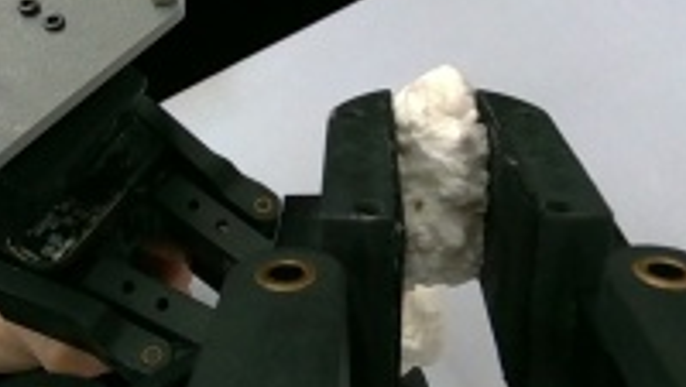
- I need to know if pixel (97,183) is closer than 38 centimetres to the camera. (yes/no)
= Yes
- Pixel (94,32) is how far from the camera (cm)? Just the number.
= 16.1
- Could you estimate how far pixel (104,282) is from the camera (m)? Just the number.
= 0.199
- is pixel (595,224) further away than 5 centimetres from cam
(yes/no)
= Yes
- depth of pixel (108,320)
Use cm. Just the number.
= 19.7
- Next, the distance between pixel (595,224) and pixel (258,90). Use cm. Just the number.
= 37.9
